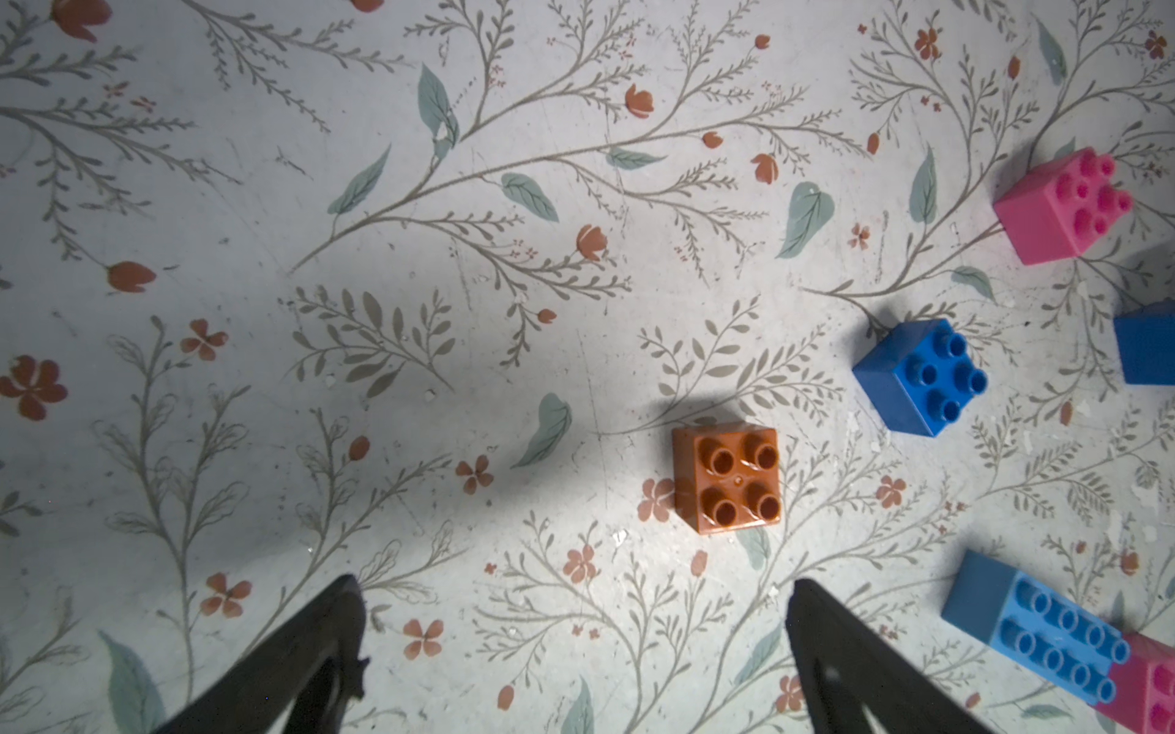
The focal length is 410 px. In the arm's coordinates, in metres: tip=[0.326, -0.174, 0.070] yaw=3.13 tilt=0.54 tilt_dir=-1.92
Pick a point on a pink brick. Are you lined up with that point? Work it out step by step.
Pink brick: at (1062, 207)
Where the gripper would land: (558, 522)
Gap right in the picture ≈ 0.204 m
Gap up in the picture ≈ 0.114 m
Picture right, in the arm's axes = (cos(yaw), sin(yaw)) = (cos(3.13), sin(3.13)) = (-1.000, 0.012)
Picture up, in the arm's axes = (-sin(yaw), cos(yaw)) = (-0.012, -1.000)
Move = gap right × picture right + gap up × picture up = 0.204 × (-1.000, 0.012) + 0.114 × (-0.012, -1.000) = (-0.205, -0.112) m
New position = tip + move = (0.326, -0.174) + (-0.205, -0.112) = (0.121, -0.286) m
Distance to move = √((-0.205)² + (-0.112)²) = 0.234 m
Lined up (within 0.02 m)? 0.234 ≥ 0.02, so no
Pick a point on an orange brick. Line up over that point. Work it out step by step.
Orange brick: at (724, 457)
Where the gripper would land: (558, 522)
Gap right in the picture ≈ 0.054 m
Gap up in the picture ≈ 0.024 m
Picture right, in the arm's axes = (cos(yaw), sin(yaw)) = (cos(3.13), sin(3.13)) = (-1.000, 0.012)
Picture up, in the arm's axes = (-sin(yaw), cos(yaw)) = (-0.012, -1.000)
Move = gap right × picture right + gap up × picture up = 0.054 × (-1.000, 0.012) + 0.024 × (-0.012, -1.000) = (-0.054, -0.023) m
New position = tip + move = (0.326, -0.174) + (-0.054, -0.023) = (0.272, -0.197) m
Distance to move = √((-0.054)² + (-0.023)²) = 0.059 m
Lined up before the move (within 0.02 m)? 0.059 ≥ 0.02, so no
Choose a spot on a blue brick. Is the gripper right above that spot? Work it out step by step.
Blue brick: at (1001, 605)
Where the gripper would land: (558, 522)
Gap right in the picture ≈ 0.178 m
Gap up in the picture ≈ -0.038 m
Picture right, in the arm's axes = (cos(yaw), sin(yaw)) = (cos(3.13), sin(3.13)) = (-1.000, 0.012)
Picture up, in the arm's axes = (-sin(yaw), cos(yaw)) = (-0.012, -1.000)
Move = gap right × picture right + gap up × picture up = 0.178 × (-1.000, 0.012) + (-0.038) × (-0.012, -1.000) = (-0.178, 0.040) m
New position = tip + move = (0.326, -0.174) + (-0.178, 0.040) = (0.148, -0.134) m
Distance to move = √((-0.178)² + 0.040²) = 0.182 m
Lined up (within 0.02 m)? 0.182 ≥ 0.02, so no
